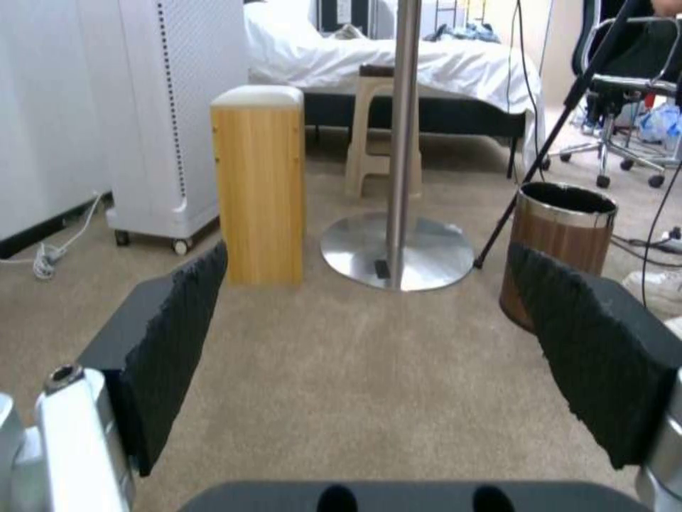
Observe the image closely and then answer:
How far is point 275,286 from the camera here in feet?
3.426

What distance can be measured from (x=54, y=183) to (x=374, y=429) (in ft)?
4.709

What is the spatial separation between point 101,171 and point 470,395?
1658mm

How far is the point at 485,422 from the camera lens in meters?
0.663

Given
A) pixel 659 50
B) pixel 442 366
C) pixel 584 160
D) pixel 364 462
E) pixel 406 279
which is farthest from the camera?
pixel 584 160

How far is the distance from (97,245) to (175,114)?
51.7 cm

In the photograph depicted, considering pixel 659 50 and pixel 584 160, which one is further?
pixel 584 160

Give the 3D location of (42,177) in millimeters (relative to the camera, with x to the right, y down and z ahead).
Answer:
(-1126, -202, 1288)

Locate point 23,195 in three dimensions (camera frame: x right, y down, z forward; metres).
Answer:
(-1.139, -0.144, 1.225)

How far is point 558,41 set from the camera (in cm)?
456.3

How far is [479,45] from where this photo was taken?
1.932 m

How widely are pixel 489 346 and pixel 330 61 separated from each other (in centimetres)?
164.9

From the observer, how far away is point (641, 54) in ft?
6.221

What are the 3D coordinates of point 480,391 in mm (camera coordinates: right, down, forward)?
(295, 226, 724)

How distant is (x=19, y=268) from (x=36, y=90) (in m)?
0.504

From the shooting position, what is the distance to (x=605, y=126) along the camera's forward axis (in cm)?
209.8

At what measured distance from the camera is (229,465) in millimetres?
586

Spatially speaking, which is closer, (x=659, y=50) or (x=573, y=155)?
(x=659, y=50)

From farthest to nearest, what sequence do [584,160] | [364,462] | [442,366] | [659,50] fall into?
[584,160]
[659,50]
[442,366]
[364,462]

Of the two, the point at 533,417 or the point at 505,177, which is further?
the point at 505,177

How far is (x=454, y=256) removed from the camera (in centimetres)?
118.7

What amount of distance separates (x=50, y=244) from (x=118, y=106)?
1.664 feet

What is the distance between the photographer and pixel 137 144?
110.9cm
